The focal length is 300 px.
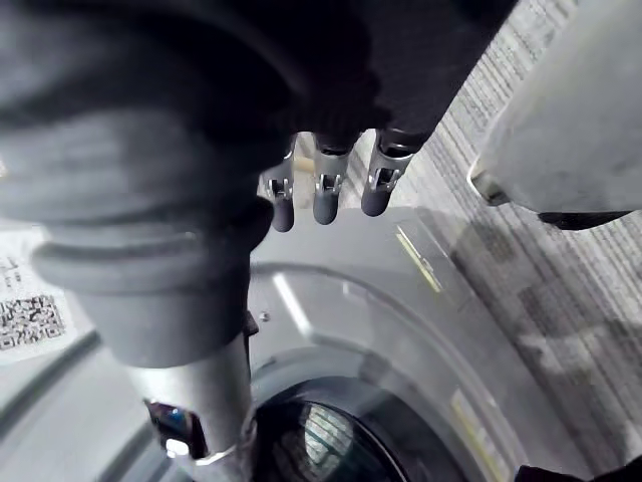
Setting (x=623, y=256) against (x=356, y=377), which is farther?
(x=623, y=256)

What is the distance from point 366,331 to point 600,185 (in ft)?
0.612

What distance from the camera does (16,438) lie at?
116mm

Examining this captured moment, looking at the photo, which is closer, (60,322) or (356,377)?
(60,322)

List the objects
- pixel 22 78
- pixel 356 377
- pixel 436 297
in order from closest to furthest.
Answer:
pixel 22 78, pixel 356 377, pixel 436 297

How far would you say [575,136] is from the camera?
6.18 inches

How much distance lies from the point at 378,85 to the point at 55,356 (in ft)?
0.560

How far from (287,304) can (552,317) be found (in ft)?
1.379

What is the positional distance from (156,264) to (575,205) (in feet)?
0.805

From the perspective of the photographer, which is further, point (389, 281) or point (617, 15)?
point (389, 281)

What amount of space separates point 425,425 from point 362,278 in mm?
139

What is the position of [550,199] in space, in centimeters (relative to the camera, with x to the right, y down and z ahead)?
(16.1, -3.7, 20.4)

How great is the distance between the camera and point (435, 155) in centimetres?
50.2

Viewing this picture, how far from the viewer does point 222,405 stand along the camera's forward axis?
6.6 cm

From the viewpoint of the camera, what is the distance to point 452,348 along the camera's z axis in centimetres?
33.7

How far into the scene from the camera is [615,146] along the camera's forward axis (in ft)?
0.475

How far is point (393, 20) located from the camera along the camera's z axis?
0.175 feet

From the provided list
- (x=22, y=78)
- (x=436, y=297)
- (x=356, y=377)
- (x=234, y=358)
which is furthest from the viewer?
(x=436, y=297)

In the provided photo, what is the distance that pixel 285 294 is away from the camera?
23.5 centimetres

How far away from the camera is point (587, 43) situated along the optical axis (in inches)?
5.30

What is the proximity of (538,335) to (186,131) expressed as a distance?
556mm

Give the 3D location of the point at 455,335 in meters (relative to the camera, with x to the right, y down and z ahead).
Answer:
(0.169, 0.097, 0.359)

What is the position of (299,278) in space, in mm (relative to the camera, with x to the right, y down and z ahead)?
(-11, 21, 252)
